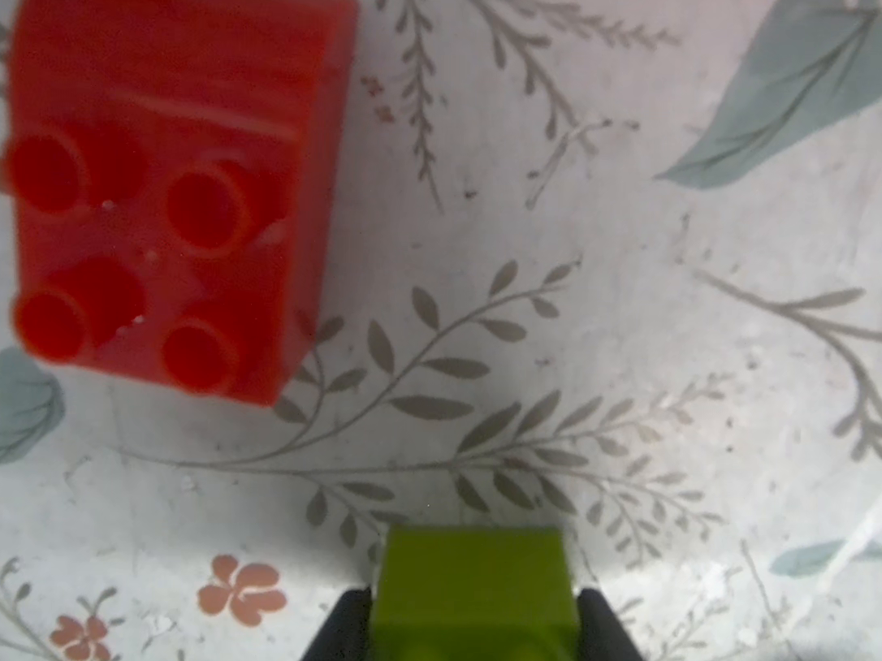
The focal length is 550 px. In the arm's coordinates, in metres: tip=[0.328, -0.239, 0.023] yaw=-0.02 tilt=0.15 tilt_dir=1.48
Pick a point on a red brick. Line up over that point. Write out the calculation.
Red brick: pixel (169, 174)
Where the gripper would land: (466, 614)
Gap right in the picture ≈ -0.032 m
Gap up in the picture ≈ 0.072 m
Picture right, in the arm's axes = (cos(yaw), sin(yaw)) = (cos(-0.02), sin(-0.02)) = (1.000, -0.020)
Picture up, in the arm's axes = (-sin(yaw), cos(yaw)) = (0.020, 1.000)
Move = gap right * picture right + gap up * picture up = -0.032 * (1.000, -0.020) + 0.072 * (0.020, 1.000) = (-0.031, 0.073) m
New position = tip + move = (0.328, -0.239) + (-0.031, 0.073) = (0.297, -0.166) m
Length of the move = sqrt((-0.031)^2 + 0.073^2) = 0.079 m
Lined up already (within 0.02 m)? 0.079 >= 0.02, so no
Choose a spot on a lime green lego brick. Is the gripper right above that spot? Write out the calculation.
Lime green lego brick: pixel (475, 630)
Where the gripper would land: (466, 614)
Gap right in the picture ≈ 0.001 m
Gap up in the picture ≈ 0.009 m (as if seen from straight overhead; perspective puts the point's pixel below the landing spot)
Picture right, in the arm's axes = (cos(yaw), sin(yaw)) = (cos(-0.02), sin(-0.02)) = (1.000, -0.020)
Picture up, in the arm's axes = (-sin(yaw), cos(yaw)) = (0.020, 1.000)
Move = gap right * picture right + gap up * picture up = 0.001 * (1.000, -0.020) + 0.009 * (0.020, 1.000) = (0.001, 0.009) m
New position = tip + move = (0.328, -0.239) + (0.001, 0.009) = (0.329, -0.230) m
Length of the move = sqrt(0.001^2 + 0.009^2) = 0.009 m
Lined up (within 0.02 m)? 0.009 < 0.02, so yes
